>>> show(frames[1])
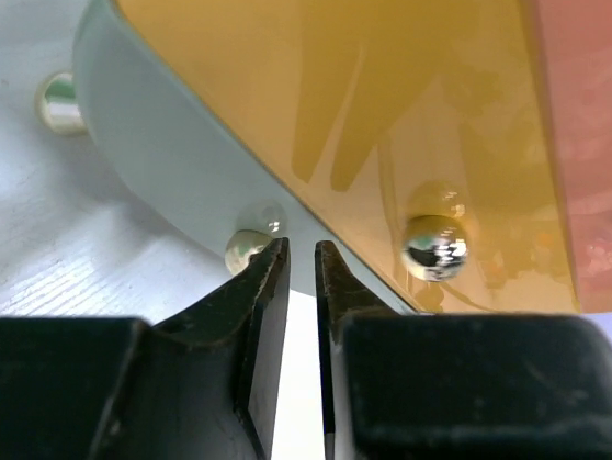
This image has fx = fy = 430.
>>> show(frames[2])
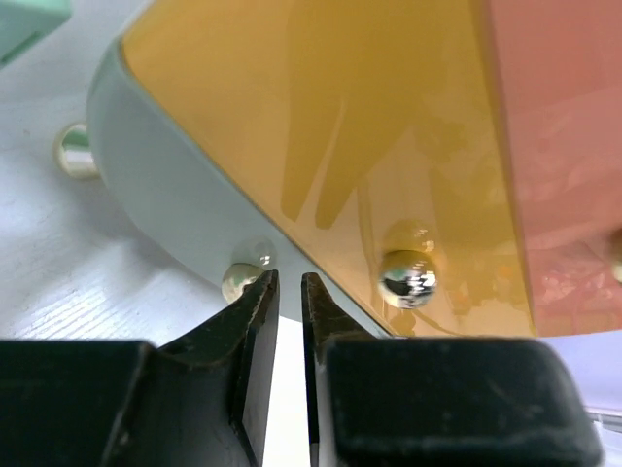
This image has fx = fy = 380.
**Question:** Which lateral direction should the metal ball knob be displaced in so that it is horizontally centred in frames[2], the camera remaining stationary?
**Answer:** left

